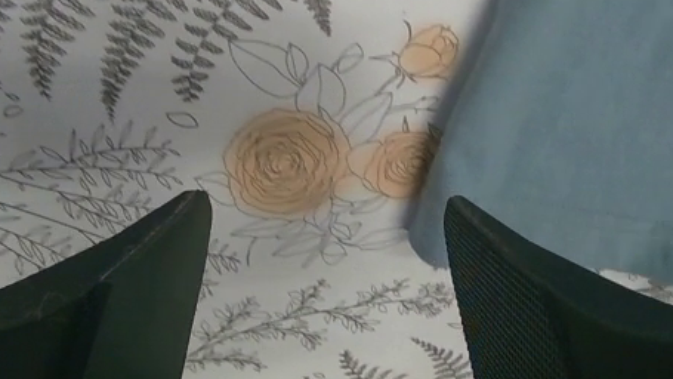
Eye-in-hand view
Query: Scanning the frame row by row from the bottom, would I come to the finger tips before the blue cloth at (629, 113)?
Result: Yes.
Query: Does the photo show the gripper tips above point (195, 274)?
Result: Yes.
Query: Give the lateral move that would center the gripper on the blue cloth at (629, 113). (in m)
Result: 0.108 m right to line up with the blue cloth at (629, 113).
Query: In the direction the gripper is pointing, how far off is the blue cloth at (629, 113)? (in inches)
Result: I'd say 2.2 in.
